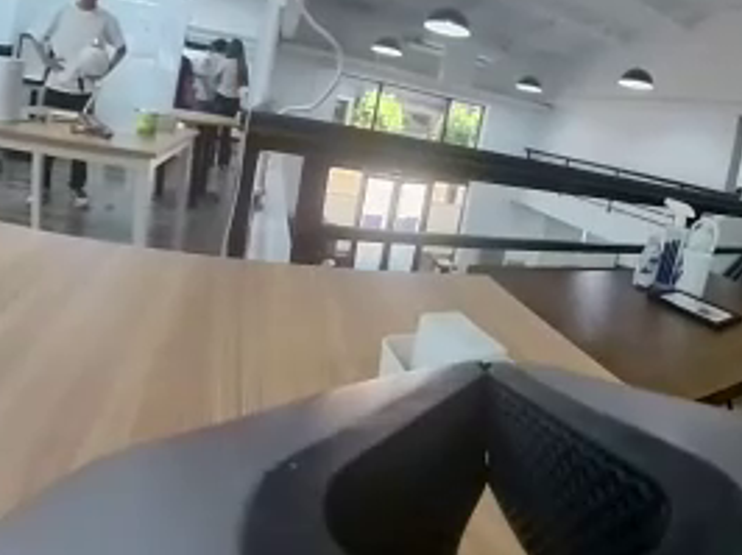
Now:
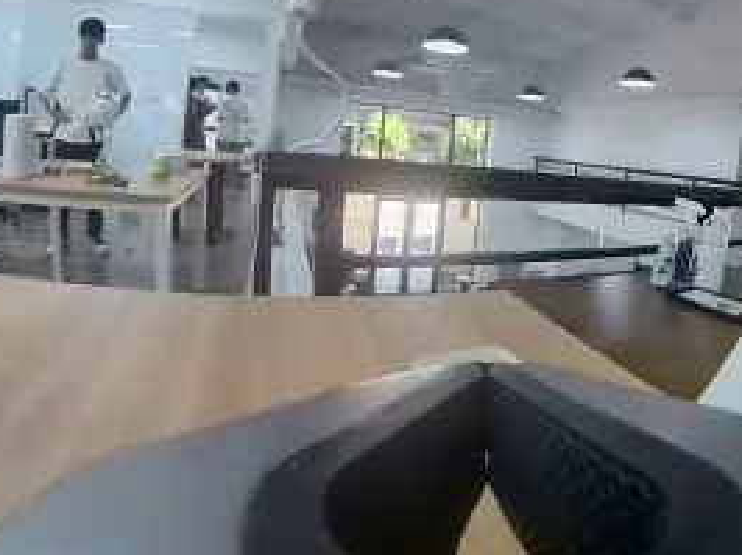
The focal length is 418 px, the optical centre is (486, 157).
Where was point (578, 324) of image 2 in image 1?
[556, 317]
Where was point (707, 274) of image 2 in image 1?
[690, 279]
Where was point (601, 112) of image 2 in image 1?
[596, 110]
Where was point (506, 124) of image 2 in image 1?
[501, 112]
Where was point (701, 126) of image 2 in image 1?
[695, 134]
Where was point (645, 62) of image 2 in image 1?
[646, 64]
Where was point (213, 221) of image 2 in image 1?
[197, 183]
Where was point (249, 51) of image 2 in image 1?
[249, 15]
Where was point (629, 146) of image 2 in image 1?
[621, 146]
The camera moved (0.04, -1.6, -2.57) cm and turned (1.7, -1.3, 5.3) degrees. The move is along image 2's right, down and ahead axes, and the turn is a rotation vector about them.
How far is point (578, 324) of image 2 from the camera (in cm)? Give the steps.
Match in image 1: (556, 317)
Lens distortion: too large to triangulate
Depth ≈ 79.2 cm
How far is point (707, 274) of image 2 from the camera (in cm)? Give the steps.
Match in image 1: (690, 279)
Lens distortion: too large to triangulate
Depth ≈ 103.9 cm
